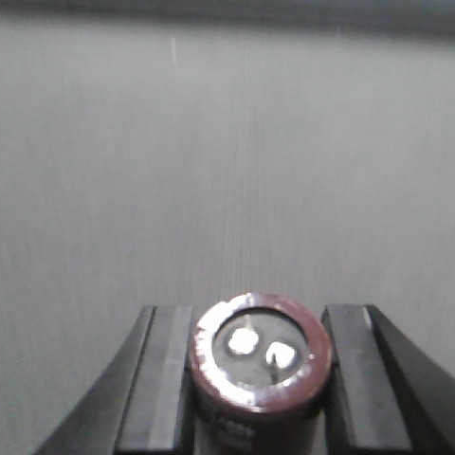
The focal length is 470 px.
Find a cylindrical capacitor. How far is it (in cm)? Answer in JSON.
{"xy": [260, 350], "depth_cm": 9.8}
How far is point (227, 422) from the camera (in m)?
0.092
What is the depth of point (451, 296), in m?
0.248
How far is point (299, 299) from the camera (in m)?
0.235
